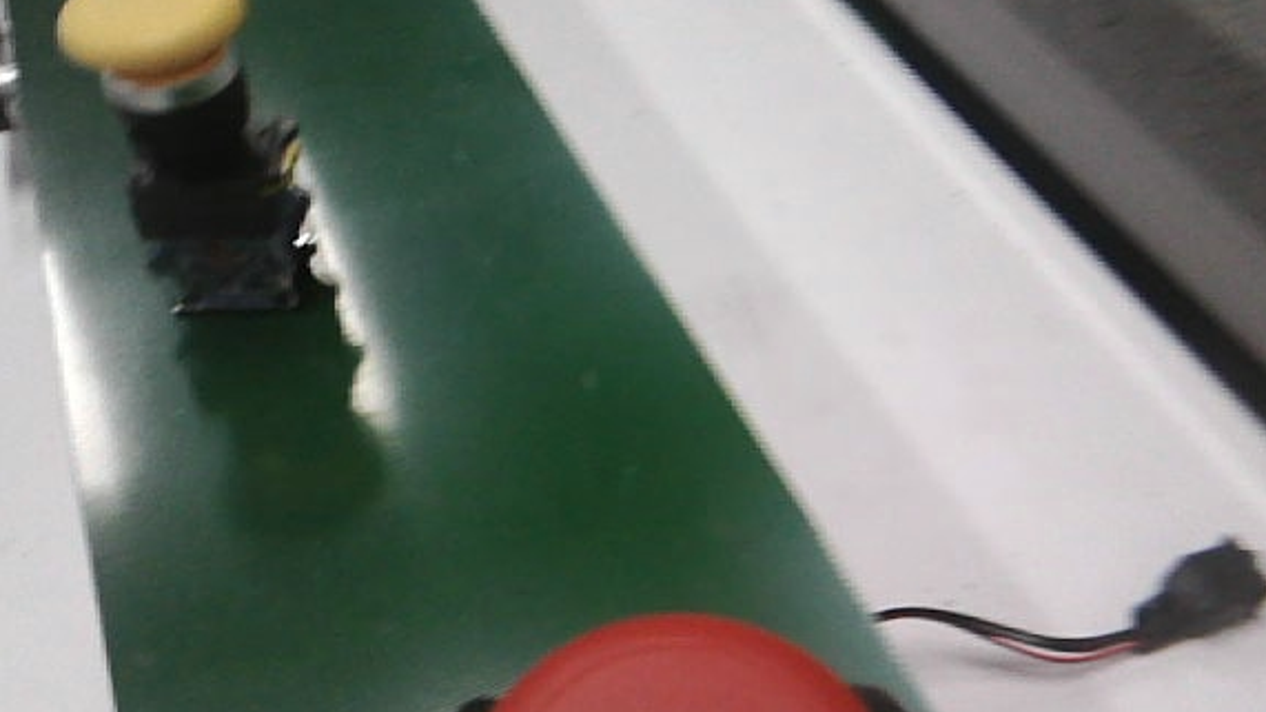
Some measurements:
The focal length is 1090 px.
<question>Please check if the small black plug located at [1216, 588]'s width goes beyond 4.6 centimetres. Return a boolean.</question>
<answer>False</answer>
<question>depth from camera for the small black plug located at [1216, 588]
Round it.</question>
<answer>30 centimetres.</answer>
